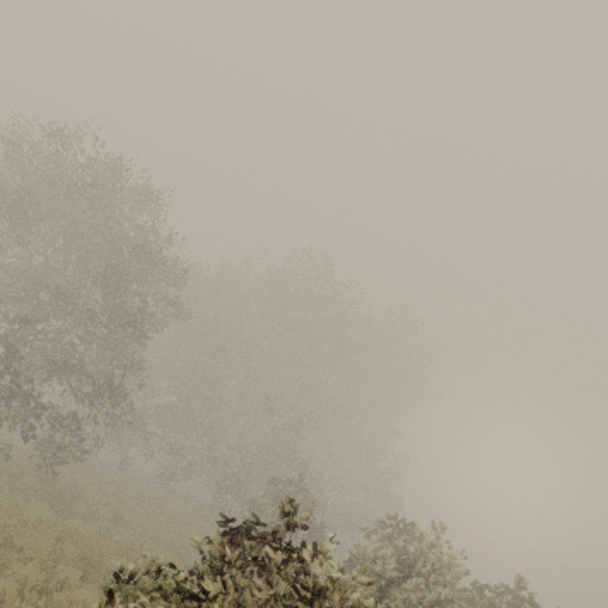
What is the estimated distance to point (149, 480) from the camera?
3414cm

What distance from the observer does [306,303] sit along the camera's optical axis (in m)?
34.2

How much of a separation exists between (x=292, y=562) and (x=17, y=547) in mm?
7370

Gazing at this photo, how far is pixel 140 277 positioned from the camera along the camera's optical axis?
59.9 ft

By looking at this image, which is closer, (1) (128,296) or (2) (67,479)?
(1) (128,296)

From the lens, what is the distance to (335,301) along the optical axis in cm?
3448

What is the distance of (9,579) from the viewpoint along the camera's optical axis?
316 inches

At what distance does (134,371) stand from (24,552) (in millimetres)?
9861

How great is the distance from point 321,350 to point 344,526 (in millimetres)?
12115

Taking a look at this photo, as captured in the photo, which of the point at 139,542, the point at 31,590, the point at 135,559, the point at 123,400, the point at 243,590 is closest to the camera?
the point at 243,590

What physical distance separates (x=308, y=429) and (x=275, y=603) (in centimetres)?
3279

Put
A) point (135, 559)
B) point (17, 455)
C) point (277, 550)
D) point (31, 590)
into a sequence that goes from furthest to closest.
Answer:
point (17, 455)
point (135, 559)
point (31, 590)
point (277, 550)

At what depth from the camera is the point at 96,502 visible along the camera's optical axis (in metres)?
19.3

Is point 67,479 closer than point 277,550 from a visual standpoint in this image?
No

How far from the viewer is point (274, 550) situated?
5.07 meters

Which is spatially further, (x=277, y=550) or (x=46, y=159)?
(x=46, y=159)

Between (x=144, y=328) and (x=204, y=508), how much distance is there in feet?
57.7

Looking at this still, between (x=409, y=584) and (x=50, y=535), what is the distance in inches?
300

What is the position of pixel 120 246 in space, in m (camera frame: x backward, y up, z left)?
(-18.50, 2.01, 6.50)
